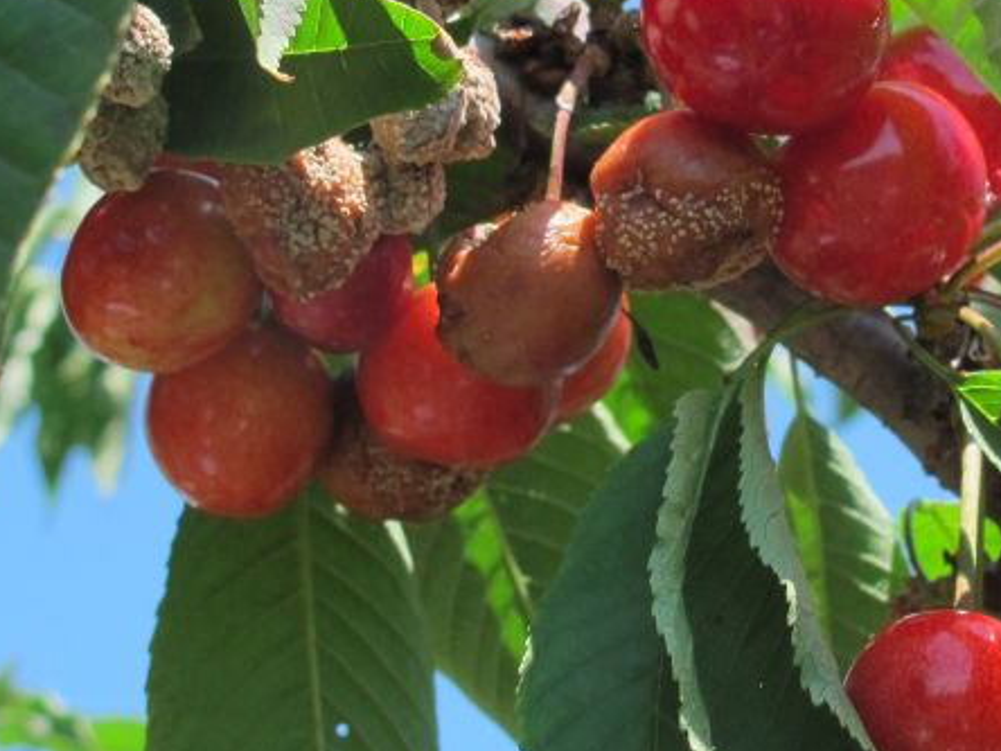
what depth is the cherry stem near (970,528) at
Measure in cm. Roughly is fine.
Roughly 32 centimeters from the viewpoint.
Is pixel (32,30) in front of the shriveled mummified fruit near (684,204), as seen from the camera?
Yes
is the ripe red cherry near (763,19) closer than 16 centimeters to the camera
No
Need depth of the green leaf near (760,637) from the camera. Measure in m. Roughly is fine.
I'd say 0.30 meters.
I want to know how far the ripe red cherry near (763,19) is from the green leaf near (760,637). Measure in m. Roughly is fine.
approx 0.06 meters
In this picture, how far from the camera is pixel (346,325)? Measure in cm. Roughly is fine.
Its depth is about 33 centimeters.
